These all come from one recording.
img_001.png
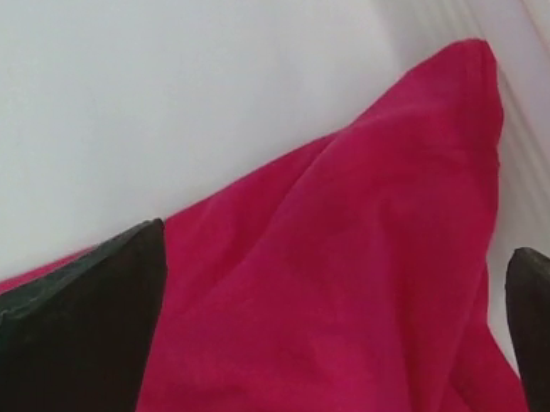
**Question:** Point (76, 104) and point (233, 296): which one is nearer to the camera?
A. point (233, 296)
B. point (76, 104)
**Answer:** A

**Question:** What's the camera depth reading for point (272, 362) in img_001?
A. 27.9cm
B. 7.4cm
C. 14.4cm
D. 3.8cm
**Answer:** A

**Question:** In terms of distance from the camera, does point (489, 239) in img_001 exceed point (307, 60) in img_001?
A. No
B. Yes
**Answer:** A

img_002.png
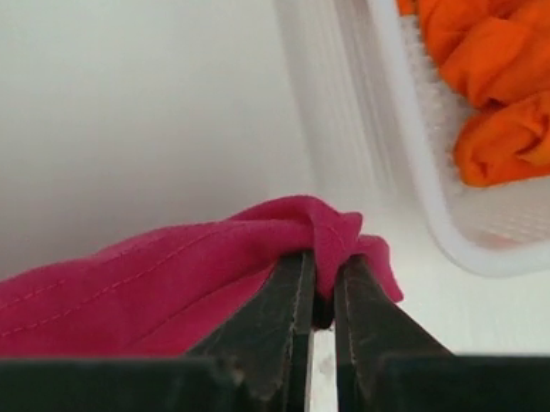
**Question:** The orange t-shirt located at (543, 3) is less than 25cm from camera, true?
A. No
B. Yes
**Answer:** A

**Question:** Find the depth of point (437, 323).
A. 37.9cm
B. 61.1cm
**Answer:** A

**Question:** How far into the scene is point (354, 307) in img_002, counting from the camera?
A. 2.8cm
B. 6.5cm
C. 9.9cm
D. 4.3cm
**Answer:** C

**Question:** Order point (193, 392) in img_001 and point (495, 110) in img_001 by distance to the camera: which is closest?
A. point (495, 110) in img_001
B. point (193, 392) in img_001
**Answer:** A

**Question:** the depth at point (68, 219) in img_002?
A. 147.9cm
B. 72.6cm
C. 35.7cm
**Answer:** C

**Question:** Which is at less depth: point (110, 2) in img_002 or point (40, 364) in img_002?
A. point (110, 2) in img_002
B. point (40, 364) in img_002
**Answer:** B

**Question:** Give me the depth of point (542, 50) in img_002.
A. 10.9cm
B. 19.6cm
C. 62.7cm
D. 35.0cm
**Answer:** D

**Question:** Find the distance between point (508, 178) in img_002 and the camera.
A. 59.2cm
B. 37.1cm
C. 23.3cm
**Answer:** B

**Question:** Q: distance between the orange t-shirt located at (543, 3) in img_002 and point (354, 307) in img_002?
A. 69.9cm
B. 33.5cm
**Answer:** B

